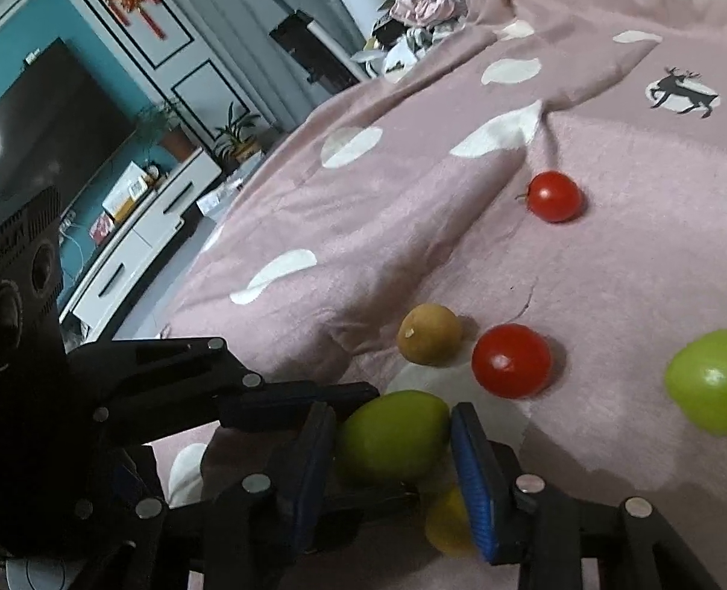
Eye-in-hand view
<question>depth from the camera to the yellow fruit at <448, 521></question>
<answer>9.6 centimeters</answer>
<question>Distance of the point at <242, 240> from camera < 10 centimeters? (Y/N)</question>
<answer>N</answer>
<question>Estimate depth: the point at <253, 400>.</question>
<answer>12.2 centimeters</answer>
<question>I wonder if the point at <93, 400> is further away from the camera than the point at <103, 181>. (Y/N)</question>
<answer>N</answer>
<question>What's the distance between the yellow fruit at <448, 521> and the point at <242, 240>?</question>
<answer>32.0 centimeters</answer>
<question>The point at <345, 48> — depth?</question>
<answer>121.8 centimeters</answer>
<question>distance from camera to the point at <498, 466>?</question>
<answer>8.0 centimeters</answer>
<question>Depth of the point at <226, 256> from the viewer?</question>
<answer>34.8 centimeters</answer>
